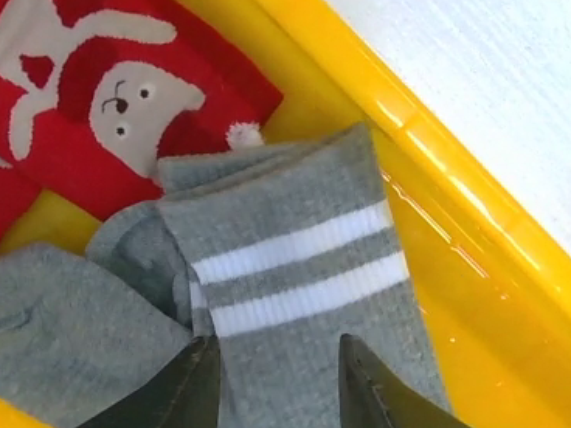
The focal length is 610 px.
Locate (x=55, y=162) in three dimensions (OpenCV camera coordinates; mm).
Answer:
(-81, -18, 213)

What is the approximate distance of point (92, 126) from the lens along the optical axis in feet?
0.689

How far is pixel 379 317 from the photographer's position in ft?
0.690

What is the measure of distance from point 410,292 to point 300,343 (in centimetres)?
4.3

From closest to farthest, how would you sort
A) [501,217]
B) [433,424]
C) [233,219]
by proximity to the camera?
1. [433,424]
2. [501,217]
3. [233,219]

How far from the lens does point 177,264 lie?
8.71 inches

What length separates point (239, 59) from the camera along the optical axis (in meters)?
0.208

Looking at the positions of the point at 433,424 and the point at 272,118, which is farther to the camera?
the point at 272,118

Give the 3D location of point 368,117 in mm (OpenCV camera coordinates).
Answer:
(22, -25, 162)

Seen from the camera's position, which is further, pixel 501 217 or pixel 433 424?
pixel 501 217

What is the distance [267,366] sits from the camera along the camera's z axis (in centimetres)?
21.2

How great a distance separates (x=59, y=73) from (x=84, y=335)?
9.7 cm

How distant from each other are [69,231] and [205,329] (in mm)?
65

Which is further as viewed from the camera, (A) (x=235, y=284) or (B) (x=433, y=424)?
(A) (x=235, y=284)

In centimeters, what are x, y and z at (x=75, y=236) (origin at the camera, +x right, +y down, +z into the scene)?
(-8.0, 0.9, 23.0)

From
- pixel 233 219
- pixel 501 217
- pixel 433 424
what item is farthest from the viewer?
pixel 233 219

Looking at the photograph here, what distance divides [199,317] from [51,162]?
0.075 m

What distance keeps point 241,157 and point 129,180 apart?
0.144 feet

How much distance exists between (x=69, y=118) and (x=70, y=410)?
116mm

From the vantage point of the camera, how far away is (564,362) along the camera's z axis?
0.227m

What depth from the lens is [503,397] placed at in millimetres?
237

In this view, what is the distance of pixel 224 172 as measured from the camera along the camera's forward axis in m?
0.203

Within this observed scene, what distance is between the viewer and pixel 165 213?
0.198 m
